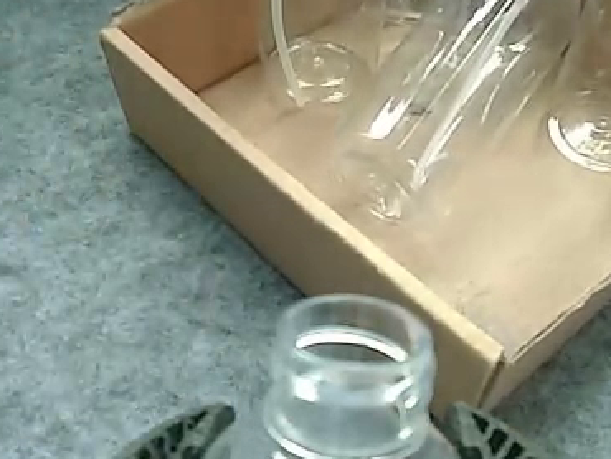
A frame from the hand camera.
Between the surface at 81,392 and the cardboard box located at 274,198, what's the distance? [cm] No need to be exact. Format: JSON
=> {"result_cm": 7}
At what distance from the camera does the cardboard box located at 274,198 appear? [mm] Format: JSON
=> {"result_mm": 194}
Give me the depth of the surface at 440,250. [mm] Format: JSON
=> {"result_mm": 228}
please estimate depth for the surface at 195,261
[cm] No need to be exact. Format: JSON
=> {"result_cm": 23}
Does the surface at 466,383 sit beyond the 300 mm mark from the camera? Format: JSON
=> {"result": false}
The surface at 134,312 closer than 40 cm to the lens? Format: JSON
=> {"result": true}
